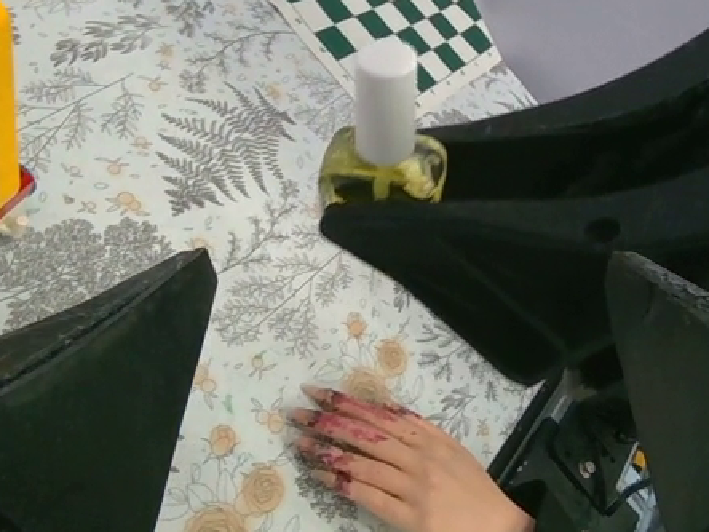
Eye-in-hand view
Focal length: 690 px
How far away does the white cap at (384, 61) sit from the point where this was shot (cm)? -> It's roughly 16.9 cm from the lens.
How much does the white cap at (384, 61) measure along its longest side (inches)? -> around 1.3 in
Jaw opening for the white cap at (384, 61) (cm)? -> Maybe 1.5 cm.
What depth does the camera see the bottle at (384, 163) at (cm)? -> It's roughly 18.4 cm from the lens.
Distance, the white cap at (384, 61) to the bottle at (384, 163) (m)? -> I get 0.029 m.
